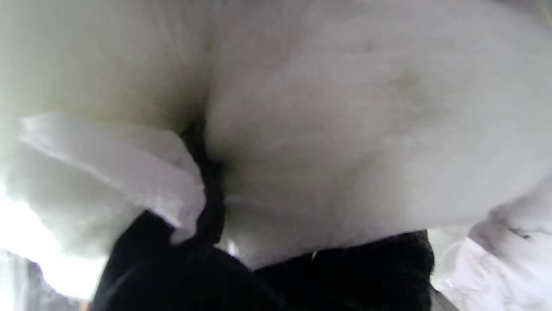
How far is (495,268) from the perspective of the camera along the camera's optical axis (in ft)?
0.741

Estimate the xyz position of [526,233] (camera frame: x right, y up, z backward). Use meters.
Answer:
(0.189, -0.050, -0.170)

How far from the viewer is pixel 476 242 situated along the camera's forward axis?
0.741ft

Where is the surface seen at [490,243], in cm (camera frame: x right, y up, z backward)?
(20.0, -7.1, -21.1)

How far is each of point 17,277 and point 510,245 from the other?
106.9 cm

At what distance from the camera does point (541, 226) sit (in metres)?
0.156

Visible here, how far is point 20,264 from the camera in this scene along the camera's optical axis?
0.679 m

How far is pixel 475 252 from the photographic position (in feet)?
0.783

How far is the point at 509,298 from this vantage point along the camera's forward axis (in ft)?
0.781

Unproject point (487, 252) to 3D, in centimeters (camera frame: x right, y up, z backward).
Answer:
(20.7, -8.3, -22.2)

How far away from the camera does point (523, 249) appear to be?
0.596ft

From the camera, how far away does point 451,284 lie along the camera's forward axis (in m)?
0.332

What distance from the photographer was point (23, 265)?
674 millimetres
